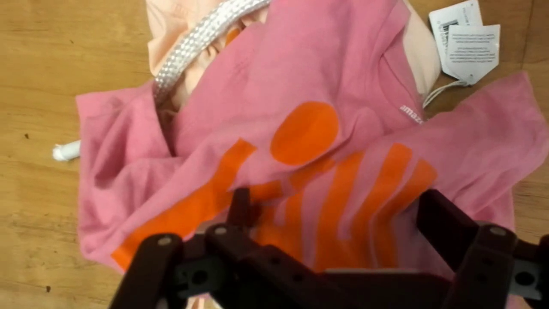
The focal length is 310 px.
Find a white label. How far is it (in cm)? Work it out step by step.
Location: (473, 40)
Edge pixels: (471, 84), (473, 26)
Apparent size = sqrt((473 - 471)^2 + (84 - 26)^2) = 58 px
Actual size ≈ 3.8 cm
Distance from the camera = focal length * actual size / apparent size = 310 * 3.8 / 58 = 20.3 cm
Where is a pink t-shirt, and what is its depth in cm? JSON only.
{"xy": [296, 127], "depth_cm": 16.4}
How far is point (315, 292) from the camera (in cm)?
7.7
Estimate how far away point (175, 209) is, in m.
0.16
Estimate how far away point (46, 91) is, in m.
0.27
